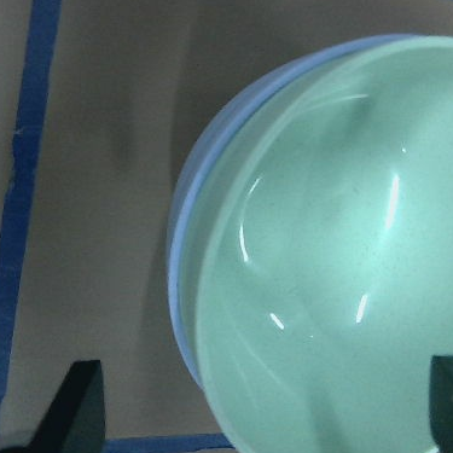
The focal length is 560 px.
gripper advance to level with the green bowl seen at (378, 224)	10.2 centimeters
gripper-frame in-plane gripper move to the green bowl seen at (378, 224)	right by 6.0 centimeters, then up by 2.2 centimeters
